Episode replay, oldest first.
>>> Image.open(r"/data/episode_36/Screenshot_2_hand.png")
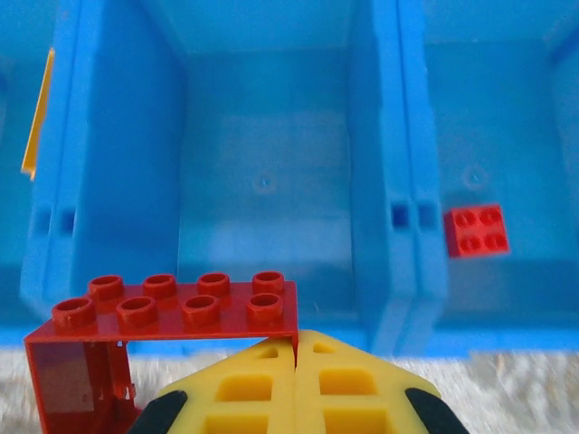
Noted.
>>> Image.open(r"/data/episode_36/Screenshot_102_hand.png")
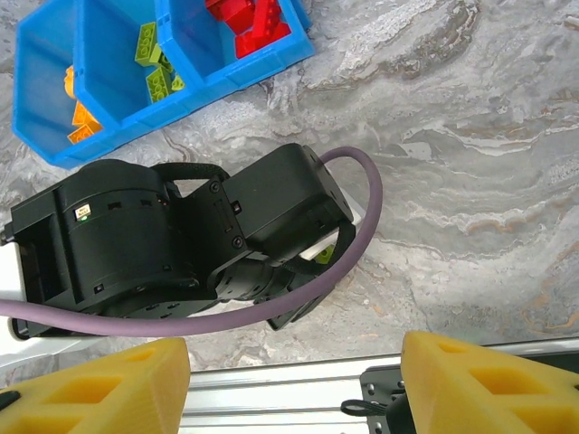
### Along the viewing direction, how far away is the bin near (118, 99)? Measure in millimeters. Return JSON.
{"result_mm": 513}

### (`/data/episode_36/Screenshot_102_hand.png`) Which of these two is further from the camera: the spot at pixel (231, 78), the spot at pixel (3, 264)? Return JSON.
{"result": "spot at pixel (231, 78)"}

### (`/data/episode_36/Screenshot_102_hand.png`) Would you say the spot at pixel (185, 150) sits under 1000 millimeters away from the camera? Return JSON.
{"result": true}

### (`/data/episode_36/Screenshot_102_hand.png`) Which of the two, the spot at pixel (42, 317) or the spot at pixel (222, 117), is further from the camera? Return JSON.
{"result": "spot at pixel (222, 117)"}

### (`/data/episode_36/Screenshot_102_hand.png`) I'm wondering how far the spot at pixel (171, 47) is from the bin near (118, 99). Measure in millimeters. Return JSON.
{"result_mm": 150}

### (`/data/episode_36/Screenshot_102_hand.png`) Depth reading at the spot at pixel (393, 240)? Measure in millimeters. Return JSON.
{"result_mm": 372}

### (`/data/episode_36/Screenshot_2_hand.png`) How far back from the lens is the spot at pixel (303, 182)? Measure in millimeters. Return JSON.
{"result_mm": 259}

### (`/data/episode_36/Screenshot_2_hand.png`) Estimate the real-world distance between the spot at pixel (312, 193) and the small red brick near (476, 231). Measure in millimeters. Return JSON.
{"result_mm": 112}

